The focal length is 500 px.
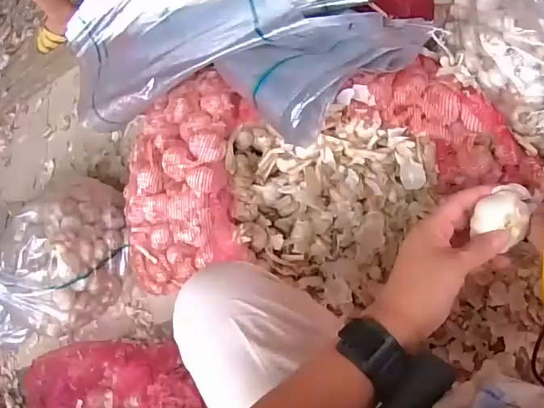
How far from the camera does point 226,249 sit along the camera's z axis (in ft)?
2.56

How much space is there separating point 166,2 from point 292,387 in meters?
0.88

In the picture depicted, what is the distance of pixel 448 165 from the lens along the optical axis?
0.75m

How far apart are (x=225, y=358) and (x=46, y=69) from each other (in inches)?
53.42

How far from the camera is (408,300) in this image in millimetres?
378

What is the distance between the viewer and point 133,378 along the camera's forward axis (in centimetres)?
90.1

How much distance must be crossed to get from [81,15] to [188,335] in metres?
0.86

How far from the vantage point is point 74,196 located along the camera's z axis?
953mm

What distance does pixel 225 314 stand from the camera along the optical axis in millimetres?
476

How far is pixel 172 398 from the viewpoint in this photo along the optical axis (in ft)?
2.95

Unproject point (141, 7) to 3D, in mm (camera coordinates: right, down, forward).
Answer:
(-296, -429, 989)

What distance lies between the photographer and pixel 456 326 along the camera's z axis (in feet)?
2.36

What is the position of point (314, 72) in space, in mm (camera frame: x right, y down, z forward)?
(49, -175, 644)

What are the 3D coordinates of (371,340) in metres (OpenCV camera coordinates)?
(0.074, 0.103, 0.359)

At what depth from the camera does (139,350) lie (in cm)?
104.4

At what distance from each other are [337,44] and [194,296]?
40.1 centimetres
